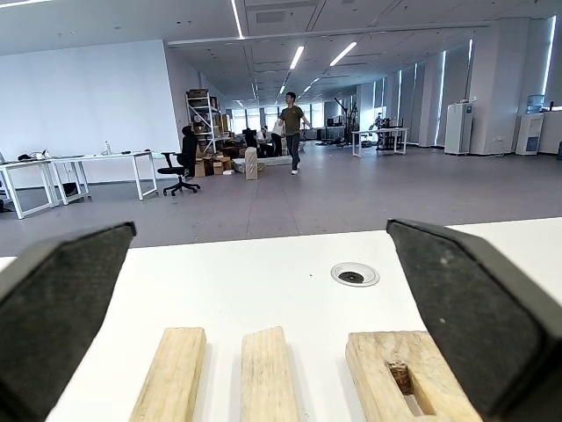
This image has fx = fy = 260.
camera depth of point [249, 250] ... 45.3 centimeters
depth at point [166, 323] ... 28.3 centimeters
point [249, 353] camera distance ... 21.4 centimeters
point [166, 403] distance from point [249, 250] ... 28.1 centimeters
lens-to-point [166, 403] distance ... 18.4 centimeters
